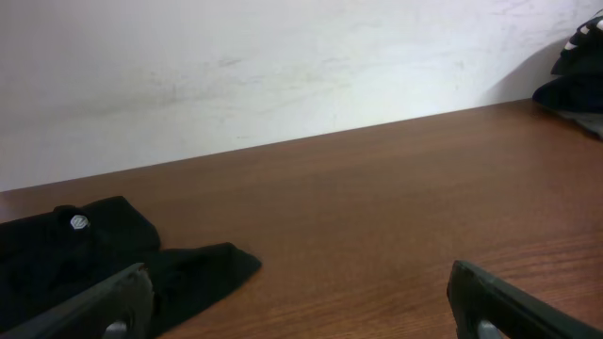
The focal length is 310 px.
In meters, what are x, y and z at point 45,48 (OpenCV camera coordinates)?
(-0.421, -0.200, 0.496)

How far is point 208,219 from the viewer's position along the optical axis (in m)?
0.425

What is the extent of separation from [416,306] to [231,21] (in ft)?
1.638

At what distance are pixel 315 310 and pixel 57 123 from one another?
576 millimetres

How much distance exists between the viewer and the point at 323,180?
1.565 feet

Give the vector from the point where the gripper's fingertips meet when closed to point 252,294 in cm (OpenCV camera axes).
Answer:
(-4.8, 9.1, 21.0)

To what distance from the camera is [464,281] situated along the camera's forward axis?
3.42 inches

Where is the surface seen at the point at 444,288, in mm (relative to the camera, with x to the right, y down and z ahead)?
(132, 110, 282)

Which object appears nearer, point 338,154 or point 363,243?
point 363,243

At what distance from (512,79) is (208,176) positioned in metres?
0.648

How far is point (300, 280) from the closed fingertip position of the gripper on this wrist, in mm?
232

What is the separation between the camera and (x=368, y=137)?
596mm

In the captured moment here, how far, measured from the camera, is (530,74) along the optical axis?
0.640m

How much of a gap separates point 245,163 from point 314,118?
0.549 ft

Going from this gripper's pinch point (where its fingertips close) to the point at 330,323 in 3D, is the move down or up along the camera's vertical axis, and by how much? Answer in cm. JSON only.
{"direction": "down", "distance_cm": 10.1}

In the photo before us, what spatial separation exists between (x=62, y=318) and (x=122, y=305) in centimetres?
1.9

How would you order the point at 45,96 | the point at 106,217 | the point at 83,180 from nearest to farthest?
the point at 106,217 → the point at 45,96 → the point at 83,180

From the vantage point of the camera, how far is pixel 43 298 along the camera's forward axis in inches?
11.38

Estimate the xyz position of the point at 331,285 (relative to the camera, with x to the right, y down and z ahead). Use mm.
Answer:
(29, 114, 302)

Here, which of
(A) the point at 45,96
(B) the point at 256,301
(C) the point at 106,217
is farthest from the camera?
(A) the point at 45,96

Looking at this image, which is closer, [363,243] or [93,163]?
[363,243]

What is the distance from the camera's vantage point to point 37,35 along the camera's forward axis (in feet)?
1.594

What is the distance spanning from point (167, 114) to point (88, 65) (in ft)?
0.476

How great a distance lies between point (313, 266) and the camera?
327mm

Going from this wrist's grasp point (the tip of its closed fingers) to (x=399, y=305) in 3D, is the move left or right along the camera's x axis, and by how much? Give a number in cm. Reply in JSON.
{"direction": "right", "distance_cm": 8.8}

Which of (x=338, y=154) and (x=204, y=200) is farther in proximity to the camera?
(x=338, y=154)

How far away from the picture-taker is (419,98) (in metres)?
0.630
